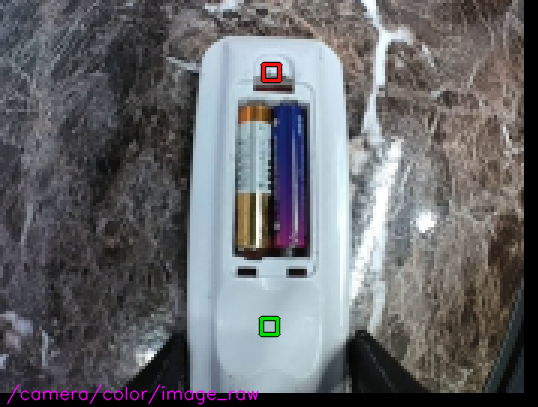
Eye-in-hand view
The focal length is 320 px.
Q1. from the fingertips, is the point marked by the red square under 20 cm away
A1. Yes

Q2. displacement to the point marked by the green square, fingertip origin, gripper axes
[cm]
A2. Relative to the jaws and in their own frame, the point marked by the green square is 0.1 cm left, 1.9 cm up and 0.6 cm back.

